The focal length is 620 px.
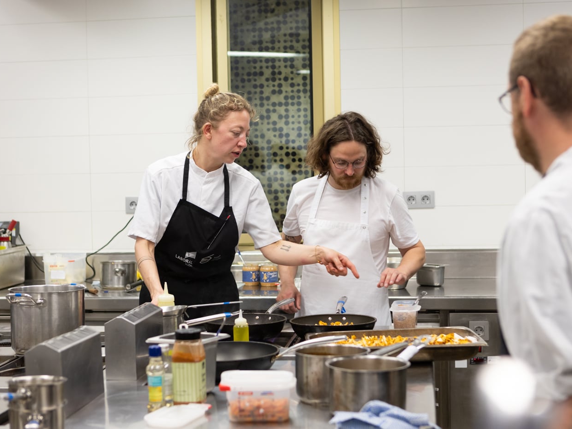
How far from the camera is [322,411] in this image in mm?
1411

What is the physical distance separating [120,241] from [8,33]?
4.89 ft

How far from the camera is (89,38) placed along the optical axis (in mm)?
3872

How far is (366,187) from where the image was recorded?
2.62 m

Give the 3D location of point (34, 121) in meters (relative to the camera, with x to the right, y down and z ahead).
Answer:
(-1.60, -0.59, 3.92)

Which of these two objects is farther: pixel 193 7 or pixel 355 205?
pixel 193 7

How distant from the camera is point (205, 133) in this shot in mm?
2535

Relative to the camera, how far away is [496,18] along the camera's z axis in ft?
12.2

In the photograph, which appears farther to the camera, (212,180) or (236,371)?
(212,180)

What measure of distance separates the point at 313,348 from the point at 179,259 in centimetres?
117

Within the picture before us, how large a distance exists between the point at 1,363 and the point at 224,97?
129 cm

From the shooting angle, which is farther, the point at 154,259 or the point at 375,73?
the point at 375,73

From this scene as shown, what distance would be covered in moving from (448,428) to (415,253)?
3.30ft

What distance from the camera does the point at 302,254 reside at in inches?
97.0

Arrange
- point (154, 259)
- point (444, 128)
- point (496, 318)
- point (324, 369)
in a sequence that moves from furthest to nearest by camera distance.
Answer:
point (444, 128), point (496, 318), point (154, 259), point (324, 369)

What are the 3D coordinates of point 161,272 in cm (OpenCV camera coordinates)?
(-53, 25, 264)

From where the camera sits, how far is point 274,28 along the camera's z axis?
3.92 m

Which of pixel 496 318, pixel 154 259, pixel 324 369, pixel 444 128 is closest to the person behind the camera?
pixel 324 369

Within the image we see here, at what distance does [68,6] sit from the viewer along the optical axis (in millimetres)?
3868

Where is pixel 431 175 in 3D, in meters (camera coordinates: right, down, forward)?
(0.88, -0.24, 3.76)

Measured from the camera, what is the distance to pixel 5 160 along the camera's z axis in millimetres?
3947

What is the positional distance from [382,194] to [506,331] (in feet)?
5.06

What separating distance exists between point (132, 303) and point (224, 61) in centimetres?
163
